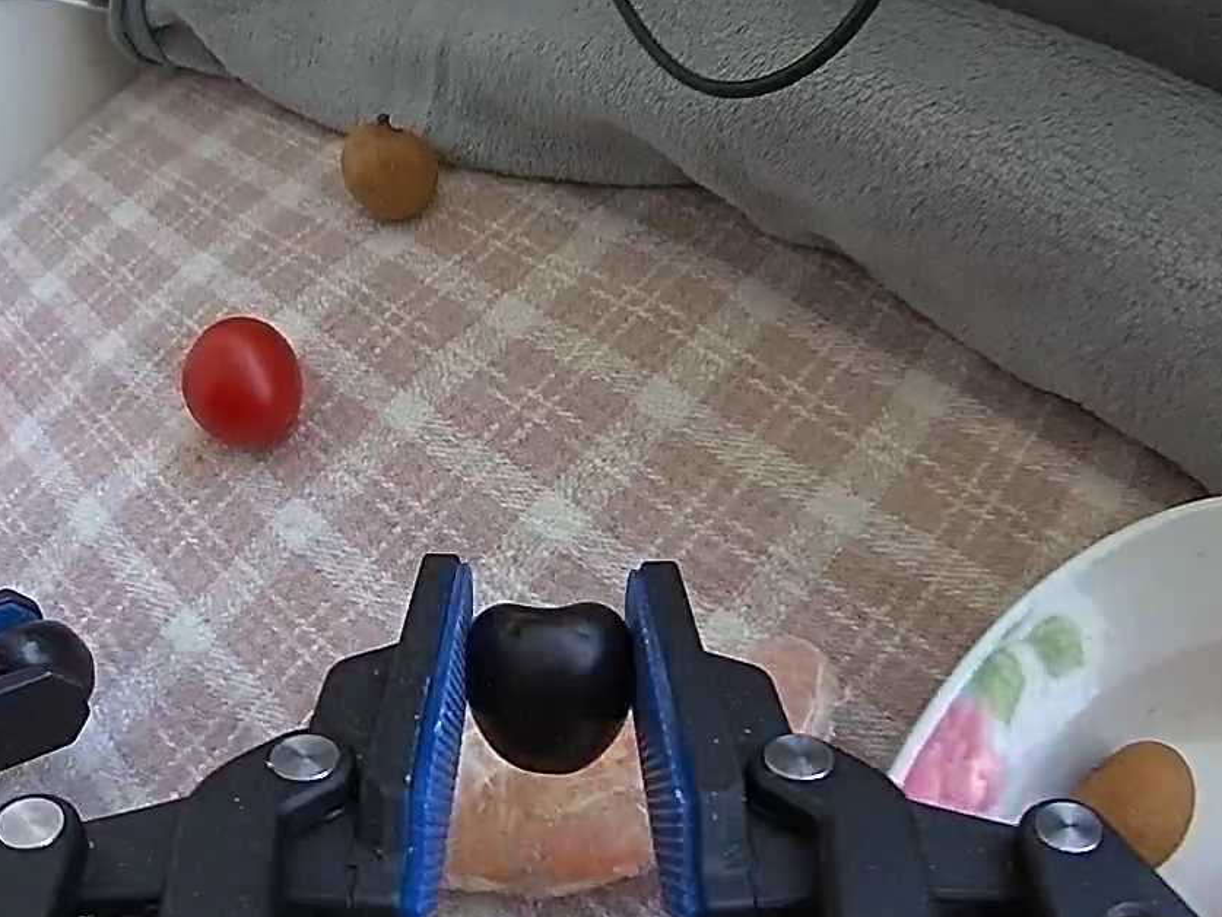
Input: Would a small pan to the left move the brown fruit at pixel (389, 171) closer to the edge of the picture?
Output: no
Input: In the picture, is moving to the brown fruit at pixel (389, 171) from the centre a move away from or towards the right edge?
Output: away from
